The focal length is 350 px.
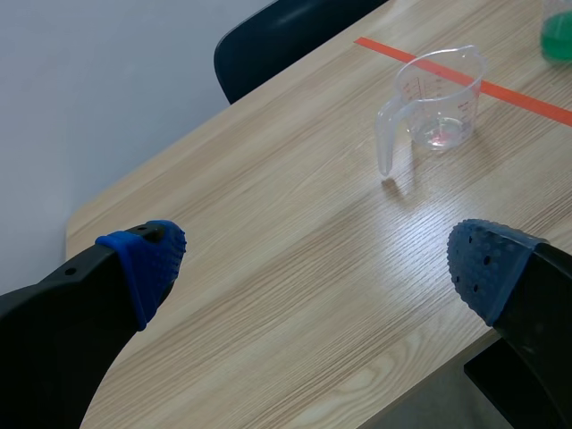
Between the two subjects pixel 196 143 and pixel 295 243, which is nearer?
pixel 295 243

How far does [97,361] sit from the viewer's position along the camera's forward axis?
8.1 cm

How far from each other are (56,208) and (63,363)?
0.70 metres

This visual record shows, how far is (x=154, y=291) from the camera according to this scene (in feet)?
0.33

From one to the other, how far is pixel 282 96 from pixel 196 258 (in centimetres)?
34.6

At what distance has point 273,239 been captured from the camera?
0.44 meters

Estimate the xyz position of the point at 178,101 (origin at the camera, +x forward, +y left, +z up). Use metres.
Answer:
(1.009, 0.319, 0.347)

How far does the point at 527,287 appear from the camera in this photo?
81 mm

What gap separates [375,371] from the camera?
29.9 centimetres

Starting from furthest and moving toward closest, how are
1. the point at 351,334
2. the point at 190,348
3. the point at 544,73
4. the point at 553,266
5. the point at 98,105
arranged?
the point at 98,105 → the point at 544,73 → the point at 190,348 → the point at 351,334 → the point at 553,266

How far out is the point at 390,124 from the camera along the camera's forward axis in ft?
1.26

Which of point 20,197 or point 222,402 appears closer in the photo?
point 222,402

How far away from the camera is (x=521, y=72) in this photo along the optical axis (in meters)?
0.45

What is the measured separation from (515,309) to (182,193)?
21.40 inches

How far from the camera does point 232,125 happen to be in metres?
0.65

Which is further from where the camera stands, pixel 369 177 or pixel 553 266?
pixel 369 177

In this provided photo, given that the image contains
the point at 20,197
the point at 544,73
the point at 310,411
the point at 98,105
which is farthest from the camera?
the point at 98,105

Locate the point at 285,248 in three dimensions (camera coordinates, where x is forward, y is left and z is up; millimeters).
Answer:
(421, 4, -33)

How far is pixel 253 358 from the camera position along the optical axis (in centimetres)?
35.0

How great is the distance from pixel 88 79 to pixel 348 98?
56.5 centimetres

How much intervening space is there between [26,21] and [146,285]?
2.615 feet

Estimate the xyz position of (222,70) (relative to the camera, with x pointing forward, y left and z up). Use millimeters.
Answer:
(732, 140, 318)

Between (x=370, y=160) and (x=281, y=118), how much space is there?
0.21 m
